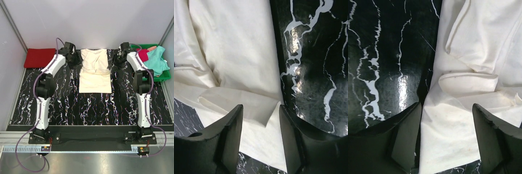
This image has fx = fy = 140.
What direction, left or right, puts the gripper in line with the cream cloth at pixel (x=484, y=43)?

right

Project the fingertip-to-cream cloth at pixel (x=484, y=43) vector onto the approach axis: how long is it? Use inches. A rough figure will do. Number only.

4

